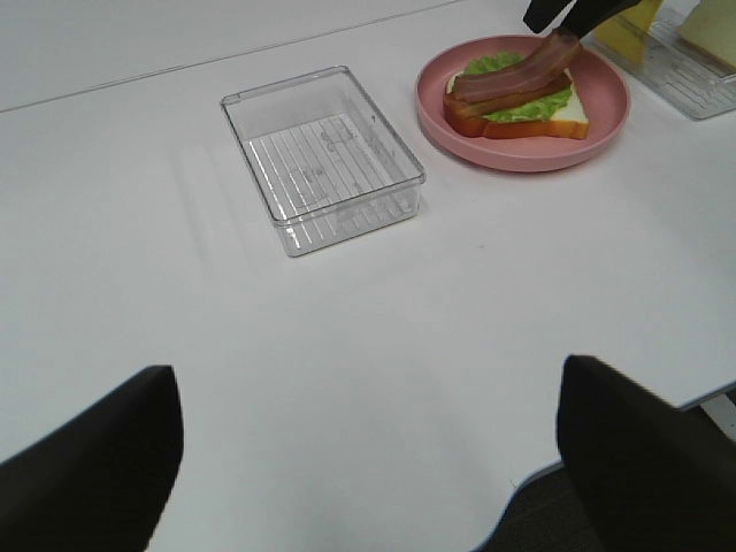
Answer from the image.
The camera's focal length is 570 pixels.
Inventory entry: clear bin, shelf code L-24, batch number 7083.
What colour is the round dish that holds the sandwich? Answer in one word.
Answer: Pink
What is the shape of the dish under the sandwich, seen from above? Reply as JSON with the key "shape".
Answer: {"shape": "round"}
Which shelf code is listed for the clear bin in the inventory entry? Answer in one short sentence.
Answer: The shelf code is L-24.
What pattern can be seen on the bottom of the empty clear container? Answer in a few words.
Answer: Parallel lines or slots
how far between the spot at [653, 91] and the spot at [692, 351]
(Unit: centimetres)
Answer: About 32.6 centimeters apart.
